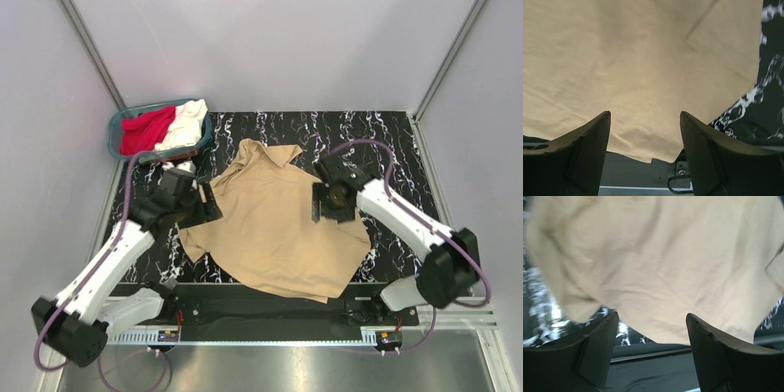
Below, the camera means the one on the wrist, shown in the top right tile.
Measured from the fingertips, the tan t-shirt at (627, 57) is 5 inches away.
